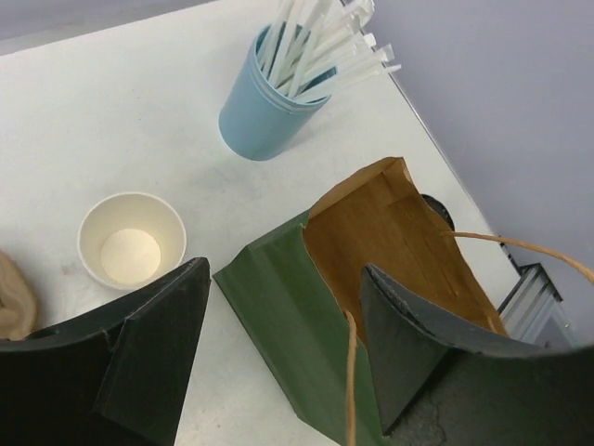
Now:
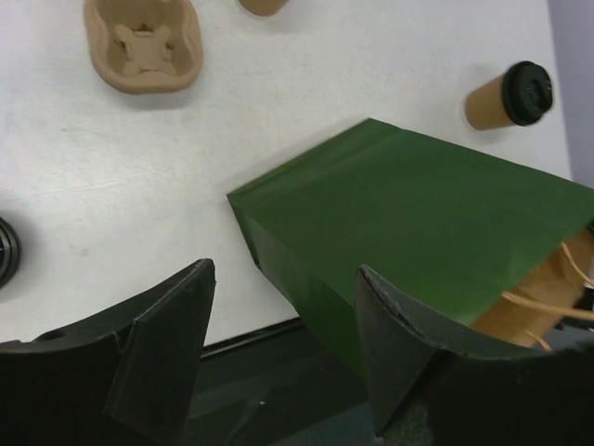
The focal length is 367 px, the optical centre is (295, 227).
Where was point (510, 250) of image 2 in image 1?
moved
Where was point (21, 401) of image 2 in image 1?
on the gripper
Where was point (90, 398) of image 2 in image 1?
on the gripper
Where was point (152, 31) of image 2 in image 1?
hidden
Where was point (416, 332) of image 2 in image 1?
on the gripper
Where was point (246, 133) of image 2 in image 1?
hidden
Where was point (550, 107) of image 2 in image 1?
[452, 228]
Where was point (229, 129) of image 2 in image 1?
hidden
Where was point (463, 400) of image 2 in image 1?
on the gripper
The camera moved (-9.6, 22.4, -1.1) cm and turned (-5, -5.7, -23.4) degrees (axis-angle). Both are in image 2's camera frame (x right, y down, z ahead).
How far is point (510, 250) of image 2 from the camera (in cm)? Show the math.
Same point in image 1: it moved, so can't triangulate
Depth: about 23.8 cm
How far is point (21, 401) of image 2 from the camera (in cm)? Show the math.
Same point in image 1: it moves with the camera, so can't triangulate
Depth: about 5.1 cm
